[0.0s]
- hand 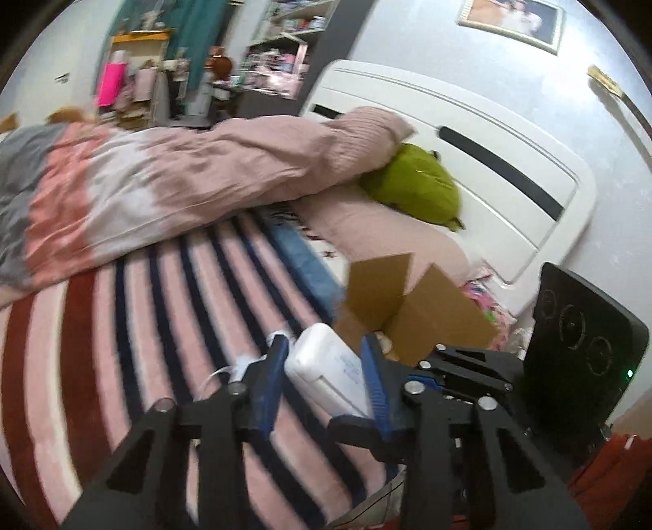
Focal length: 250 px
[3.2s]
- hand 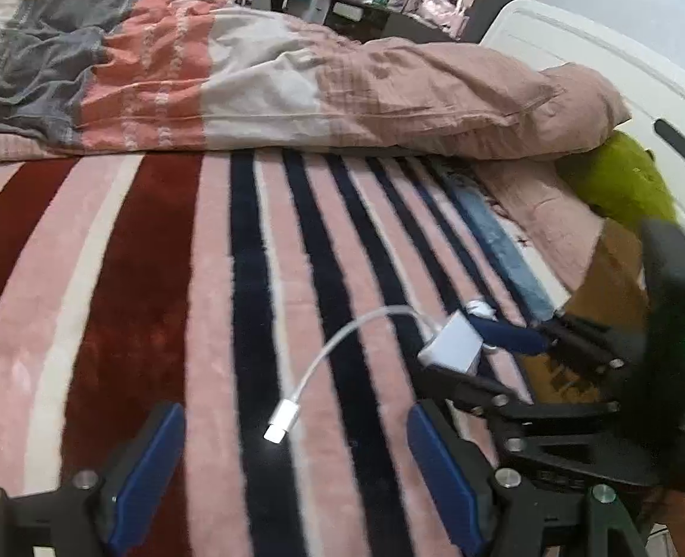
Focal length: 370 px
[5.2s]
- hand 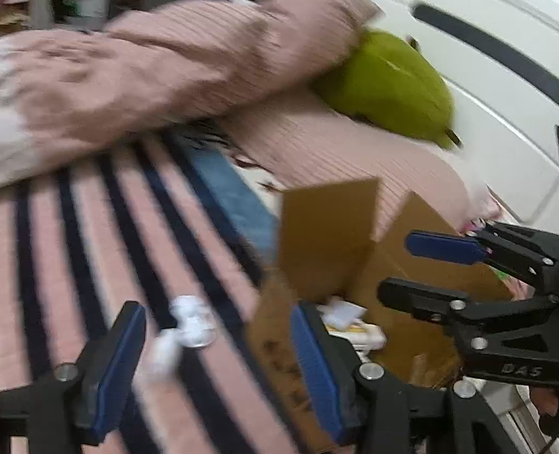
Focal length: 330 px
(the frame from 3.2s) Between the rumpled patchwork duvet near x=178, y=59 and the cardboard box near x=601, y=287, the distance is 19.8 inches.
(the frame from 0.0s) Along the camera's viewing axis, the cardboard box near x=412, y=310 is 14.8 inches out.
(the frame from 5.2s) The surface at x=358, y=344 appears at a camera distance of 12.8 inches.
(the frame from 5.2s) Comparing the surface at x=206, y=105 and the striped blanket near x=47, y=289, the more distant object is the surface at x=206, y=105.
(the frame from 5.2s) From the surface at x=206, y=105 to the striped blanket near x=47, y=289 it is 16.1 inches.
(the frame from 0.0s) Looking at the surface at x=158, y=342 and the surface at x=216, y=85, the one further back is the surface at x=216, y=85.
